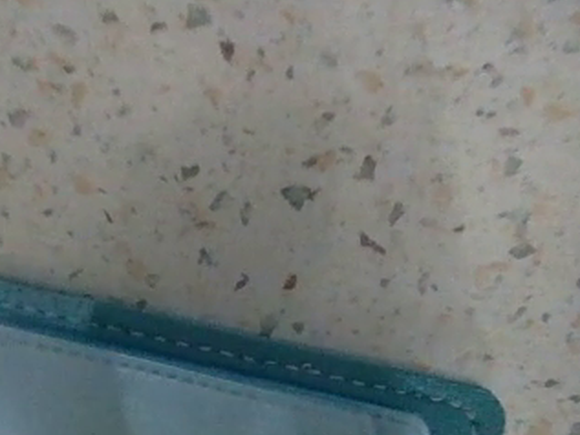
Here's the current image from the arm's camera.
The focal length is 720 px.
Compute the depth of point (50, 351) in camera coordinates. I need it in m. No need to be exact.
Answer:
0.09 m
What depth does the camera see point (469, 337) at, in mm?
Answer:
100 mm
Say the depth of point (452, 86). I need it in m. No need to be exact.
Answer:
0.10 m
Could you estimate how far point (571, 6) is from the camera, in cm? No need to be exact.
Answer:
10 cm
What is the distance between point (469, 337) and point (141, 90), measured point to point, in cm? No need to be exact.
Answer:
6 cm
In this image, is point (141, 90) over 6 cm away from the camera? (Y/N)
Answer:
Y
